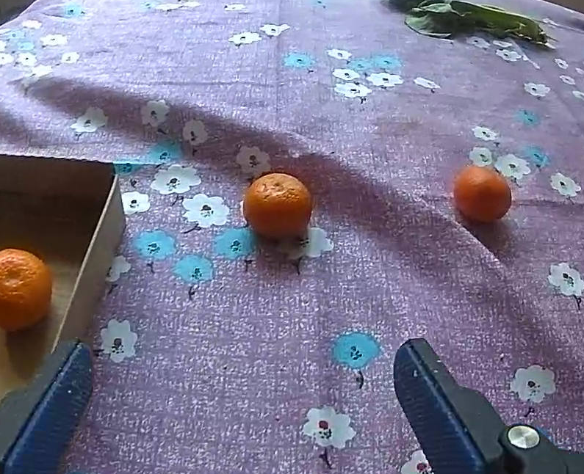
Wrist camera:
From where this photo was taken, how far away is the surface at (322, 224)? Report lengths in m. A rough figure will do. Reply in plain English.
Approximately 0.24 m.
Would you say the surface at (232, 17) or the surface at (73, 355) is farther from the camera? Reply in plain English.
My answer is the surface at (232, 17).
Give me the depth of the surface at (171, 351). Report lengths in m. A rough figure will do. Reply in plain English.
I'd say 0.19 m.
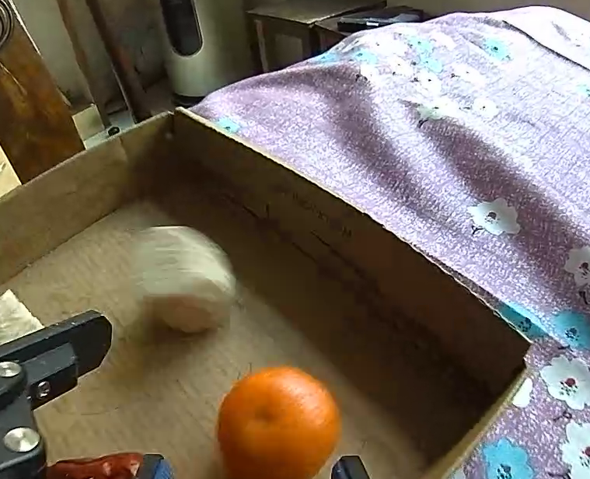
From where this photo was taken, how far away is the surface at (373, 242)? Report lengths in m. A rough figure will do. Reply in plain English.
Approximately 0.17 m.
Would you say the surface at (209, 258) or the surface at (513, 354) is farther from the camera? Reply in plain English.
My answer is the surface at (209, 258).
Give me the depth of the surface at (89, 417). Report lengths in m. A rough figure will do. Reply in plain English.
I'd say 0.16 m.
